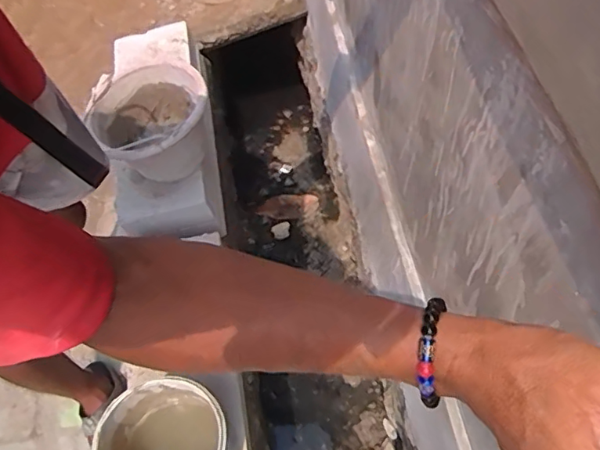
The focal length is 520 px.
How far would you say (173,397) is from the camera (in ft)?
2.520

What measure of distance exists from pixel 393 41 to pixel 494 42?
0.346 metres

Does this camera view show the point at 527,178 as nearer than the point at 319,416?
Yes

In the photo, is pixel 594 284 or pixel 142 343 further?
pixel 594 284

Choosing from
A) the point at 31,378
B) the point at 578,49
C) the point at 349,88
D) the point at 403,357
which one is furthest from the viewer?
the point at 349,88

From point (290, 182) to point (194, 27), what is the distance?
52.1 cm

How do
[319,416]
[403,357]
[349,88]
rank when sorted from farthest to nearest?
[319,416] → [349,88] → [403,357]

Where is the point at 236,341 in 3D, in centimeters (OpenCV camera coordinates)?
(-3.6, 6.8, 29.5)

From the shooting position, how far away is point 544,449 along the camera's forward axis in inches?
8.38

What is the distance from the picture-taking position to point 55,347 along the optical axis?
11.75 inches

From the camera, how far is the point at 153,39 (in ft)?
4.447

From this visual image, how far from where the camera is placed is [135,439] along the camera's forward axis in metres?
0.782

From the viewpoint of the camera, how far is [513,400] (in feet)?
0.747

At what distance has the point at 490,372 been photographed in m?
0.239

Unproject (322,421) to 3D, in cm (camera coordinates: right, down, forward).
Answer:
(5.7, 50.5, 127.8)

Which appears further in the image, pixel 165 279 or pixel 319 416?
pixel 319 416

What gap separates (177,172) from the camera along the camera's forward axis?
1.111 metres

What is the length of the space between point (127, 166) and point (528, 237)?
88.4 centimetres

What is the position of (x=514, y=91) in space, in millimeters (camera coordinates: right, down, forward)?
(189, -115, 475)

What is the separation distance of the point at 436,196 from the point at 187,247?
448 millimetres

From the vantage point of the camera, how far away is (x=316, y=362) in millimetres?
281

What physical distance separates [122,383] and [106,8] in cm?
110.8

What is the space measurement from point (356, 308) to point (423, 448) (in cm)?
67.6
